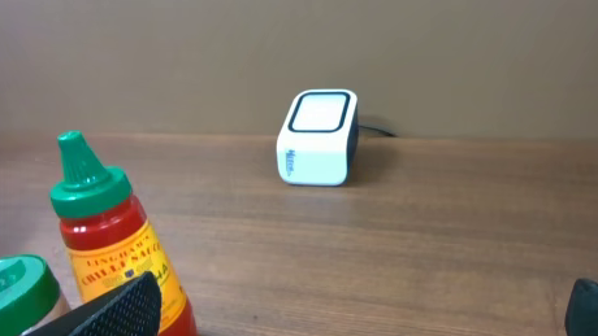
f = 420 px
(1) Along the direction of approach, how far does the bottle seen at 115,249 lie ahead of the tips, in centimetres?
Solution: 12.2 centimetres
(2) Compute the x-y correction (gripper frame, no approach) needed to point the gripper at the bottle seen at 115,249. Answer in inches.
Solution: 5.7 inches left; 3.3 inches down
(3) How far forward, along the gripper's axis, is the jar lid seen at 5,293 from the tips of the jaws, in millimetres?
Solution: 126 millimetres
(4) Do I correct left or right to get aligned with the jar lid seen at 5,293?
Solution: Left
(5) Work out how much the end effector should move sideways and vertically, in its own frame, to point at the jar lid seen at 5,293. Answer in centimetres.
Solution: 22.6 centimetres left; 12.4 centimetres down
